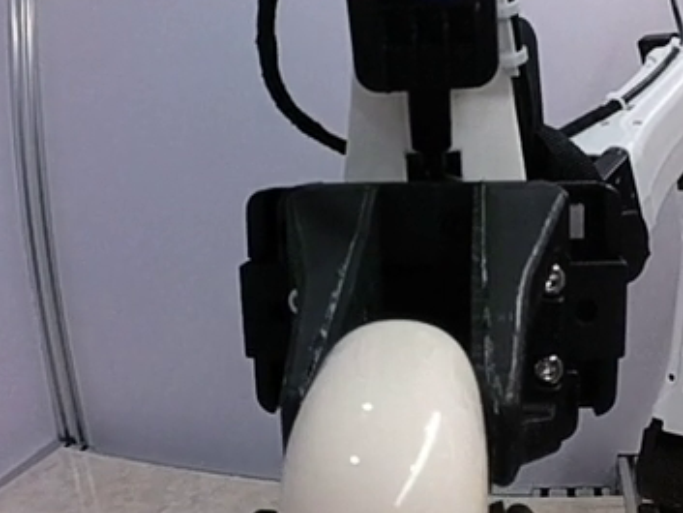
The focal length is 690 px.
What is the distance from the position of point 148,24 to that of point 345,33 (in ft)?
0.833

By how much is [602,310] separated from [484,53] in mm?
72

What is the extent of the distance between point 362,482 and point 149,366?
0.859m

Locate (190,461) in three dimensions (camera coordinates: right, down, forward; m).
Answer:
(-0.206, 0.281, 0.893)

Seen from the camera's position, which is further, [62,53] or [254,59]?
[62,53]

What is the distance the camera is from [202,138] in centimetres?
78.6

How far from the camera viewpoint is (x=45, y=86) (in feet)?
2.755

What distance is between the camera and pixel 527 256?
0.130 metres

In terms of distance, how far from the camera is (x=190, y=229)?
816 millimetres

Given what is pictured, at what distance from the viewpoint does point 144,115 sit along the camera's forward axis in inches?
31.64

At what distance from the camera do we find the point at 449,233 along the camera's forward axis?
16.5 centimetres

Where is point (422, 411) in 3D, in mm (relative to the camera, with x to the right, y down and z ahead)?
(9, 17, 75)

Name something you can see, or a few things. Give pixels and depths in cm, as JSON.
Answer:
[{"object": "case", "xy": [384, 508], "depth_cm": 6.5}]

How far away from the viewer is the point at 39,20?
32.43 inches

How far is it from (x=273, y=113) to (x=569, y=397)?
0.637m

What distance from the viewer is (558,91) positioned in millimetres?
660

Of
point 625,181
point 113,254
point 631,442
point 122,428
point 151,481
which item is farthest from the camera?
point 122,428

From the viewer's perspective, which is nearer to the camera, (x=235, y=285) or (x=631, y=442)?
(x=631, y=442)
